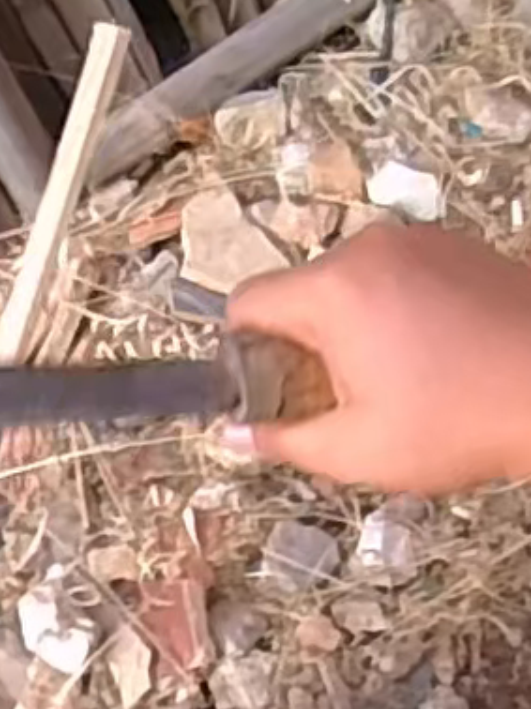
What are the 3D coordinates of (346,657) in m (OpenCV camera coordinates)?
(0.057, 0.213, 0.792)

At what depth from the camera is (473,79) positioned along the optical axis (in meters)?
0.95

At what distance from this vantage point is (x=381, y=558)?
805mm

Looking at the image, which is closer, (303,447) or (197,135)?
(303,447)

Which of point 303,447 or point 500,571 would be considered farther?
point 500,571

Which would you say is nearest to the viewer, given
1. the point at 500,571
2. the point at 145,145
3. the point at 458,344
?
the point at 458,344

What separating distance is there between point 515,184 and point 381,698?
428 mm

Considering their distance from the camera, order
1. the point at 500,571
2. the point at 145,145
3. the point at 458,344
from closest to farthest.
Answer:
the point at 458,344 < the point at 500,571 < the point at 145,145

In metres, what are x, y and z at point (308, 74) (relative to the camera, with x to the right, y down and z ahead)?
(0.037, -0.233, 0.955)

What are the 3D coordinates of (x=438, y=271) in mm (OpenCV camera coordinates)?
(56, -27, 366)

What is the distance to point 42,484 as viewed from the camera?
2.850ft

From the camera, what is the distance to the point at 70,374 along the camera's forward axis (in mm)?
364

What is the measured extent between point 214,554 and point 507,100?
452 millimetres

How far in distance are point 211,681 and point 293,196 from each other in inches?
15.08

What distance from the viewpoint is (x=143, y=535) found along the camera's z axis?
83.9 cm

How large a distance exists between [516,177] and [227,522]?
1.221 ft

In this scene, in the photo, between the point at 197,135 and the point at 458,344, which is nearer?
the point at 458,344

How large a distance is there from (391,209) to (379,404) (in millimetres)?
567

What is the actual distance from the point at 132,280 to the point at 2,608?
0.27 m

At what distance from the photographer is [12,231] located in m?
0.93

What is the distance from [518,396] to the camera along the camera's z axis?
0.34m

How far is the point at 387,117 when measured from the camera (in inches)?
37.47

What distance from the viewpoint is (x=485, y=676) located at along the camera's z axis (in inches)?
30.95
